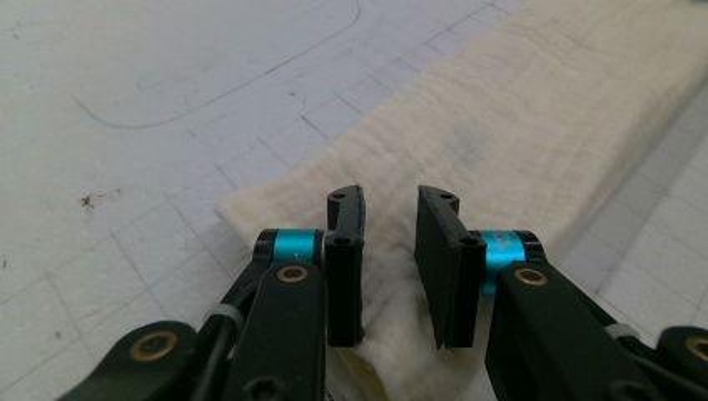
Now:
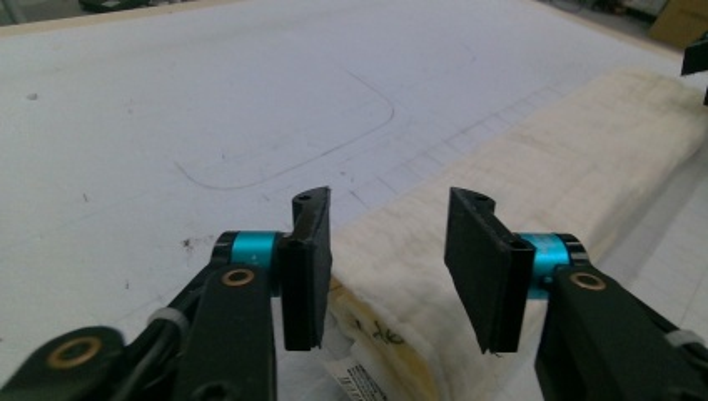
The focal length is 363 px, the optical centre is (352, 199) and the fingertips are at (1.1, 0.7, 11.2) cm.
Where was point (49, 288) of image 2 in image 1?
out of view
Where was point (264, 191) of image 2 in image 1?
[190, 125]
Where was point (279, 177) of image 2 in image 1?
[210, 106]
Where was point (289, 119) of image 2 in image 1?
[225, 31]
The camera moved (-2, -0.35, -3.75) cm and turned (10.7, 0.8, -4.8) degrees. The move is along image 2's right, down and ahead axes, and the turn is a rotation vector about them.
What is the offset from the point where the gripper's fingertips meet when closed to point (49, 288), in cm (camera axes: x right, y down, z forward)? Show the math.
In image 1: out of view, so can't triangulate
Estimated depth ≈ 13.4 cm
Right of the camera = (x − centre x) × depth / focal length = (49 − 352) × 13.4 / 363 = -11.2 cm
Down from the camera = (y − centre y) × depth / focal length = (288 − 199) × 13.4 / 363 = 3.3 cm
Offset = (right, down, depth) − fingertips = (-11.2, 3.3, 13.4) − (1.1, 0.7, 11.2) = (-12.3, 2.6, 2.2) cm
Is that point where the fingertips would close? no
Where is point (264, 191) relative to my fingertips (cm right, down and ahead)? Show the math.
In image 1: (190, 125)
Lens distortion: small
Without the rotation = (190, 125) rotated by (-10.7, -0.8, 4.8) degrees = (192, 180)
Disparity in x = 192 − 264 = -72 px
Pixels from centre = 192 − 352 = -160 px
Depth = (focal length × move right − pixels from centre × move ahead) / disparity = (363 × (-2) − (-160) × (-3.75)) / (-72) = (-726 − 600) / (-72) = -1326 / (-72) = 18.4 cm
Right of the camera = (x − centre x) × depth / focal length = (264 − 352) × 18.4 / 363 = -4.5 cm
Down from the camera = (y − centre y) × depth / focal length = (191 − 199) × 18.4 / 363 = -0.4 cm
Offset = (right, down, depth) − fingertips = (-4.5, -0.4, 18.4) − (1.1, 0.7, 11.2) = (-5.6, -1.1, 7.2) cm
Is that point where the fingertips would close? no
